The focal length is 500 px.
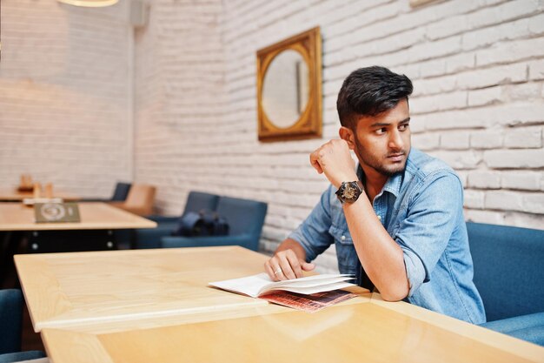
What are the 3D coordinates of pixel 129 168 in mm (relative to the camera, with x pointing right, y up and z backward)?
(-2035, 187, -7180)

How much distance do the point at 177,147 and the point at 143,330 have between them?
4.47 metres

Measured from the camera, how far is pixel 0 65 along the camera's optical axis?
640cm

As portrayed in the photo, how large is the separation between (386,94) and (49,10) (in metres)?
6.50

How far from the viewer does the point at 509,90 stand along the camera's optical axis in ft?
6.38

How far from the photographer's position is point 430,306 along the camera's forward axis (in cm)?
133

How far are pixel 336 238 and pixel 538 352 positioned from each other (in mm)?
848

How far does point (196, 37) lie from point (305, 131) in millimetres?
2156

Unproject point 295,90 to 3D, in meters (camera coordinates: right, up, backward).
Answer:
(0.15, 0.60, -3.33)

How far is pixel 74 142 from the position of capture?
6.91 metres

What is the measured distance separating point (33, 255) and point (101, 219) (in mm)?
1482

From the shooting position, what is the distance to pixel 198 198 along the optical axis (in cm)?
439

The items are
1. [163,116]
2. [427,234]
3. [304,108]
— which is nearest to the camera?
[427,234]

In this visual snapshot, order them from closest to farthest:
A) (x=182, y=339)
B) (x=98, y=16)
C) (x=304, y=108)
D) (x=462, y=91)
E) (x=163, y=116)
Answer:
(x=182, y=339), (x=462, y=91), (x=304, y=108), (x=163, y=116), (x=98, y=16)

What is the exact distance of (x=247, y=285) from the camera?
51.9 inches

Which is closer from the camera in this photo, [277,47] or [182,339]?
[182,339]

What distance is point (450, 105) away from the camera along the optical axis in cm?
220

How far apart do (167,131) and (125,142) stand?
183 cm

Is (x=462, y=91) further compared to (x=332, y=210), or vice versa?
(x=462, y=91)

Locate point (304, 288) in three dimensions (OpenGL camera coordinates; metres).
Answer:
(0.08, -0.25, -1.20)

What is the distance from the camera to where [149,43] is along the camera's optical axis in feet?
20.9

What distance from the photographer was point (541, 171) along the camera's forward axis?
6.04ft

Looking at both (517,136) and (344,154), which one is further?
(517,136)
